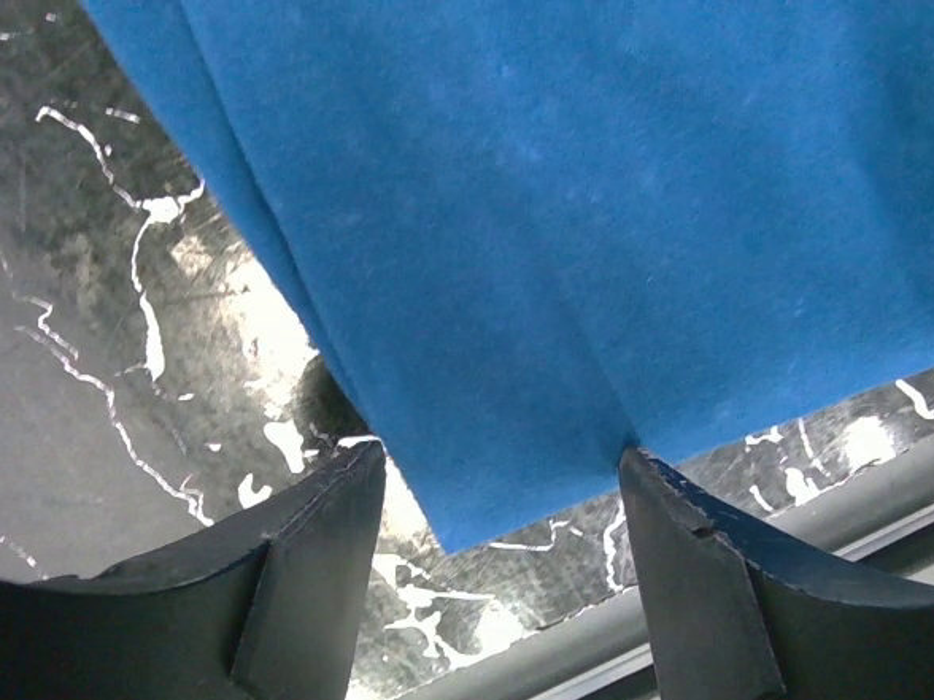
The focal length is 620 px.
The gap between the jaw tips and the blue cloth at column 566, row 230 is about 6 centimeters.
